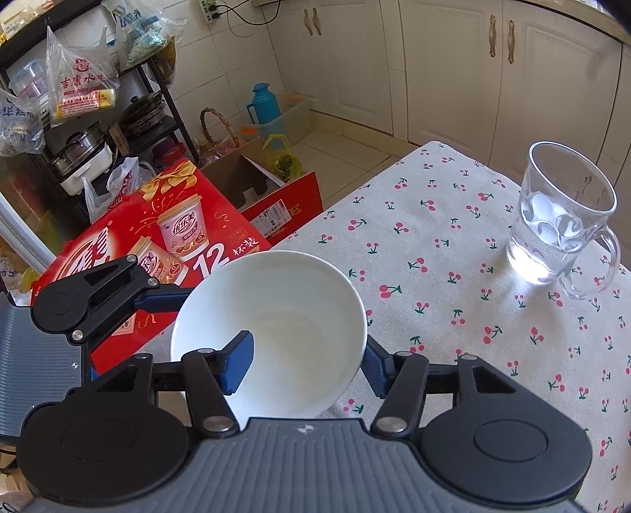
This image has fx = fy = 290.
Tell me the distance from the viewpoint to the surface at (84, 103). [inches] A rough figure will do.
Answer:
26 inches.
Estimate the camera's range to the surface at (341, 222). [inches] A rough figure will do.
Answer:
11 inches.
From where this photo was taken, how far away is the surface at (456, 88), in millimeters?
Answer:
748 millimeters.
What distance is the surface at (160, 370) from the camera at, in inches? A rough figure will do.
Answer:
3 inches.
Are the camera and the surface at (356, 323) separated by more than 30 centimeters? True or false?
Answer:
False.
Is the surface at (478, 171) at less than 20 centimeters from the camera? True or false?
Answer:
False.
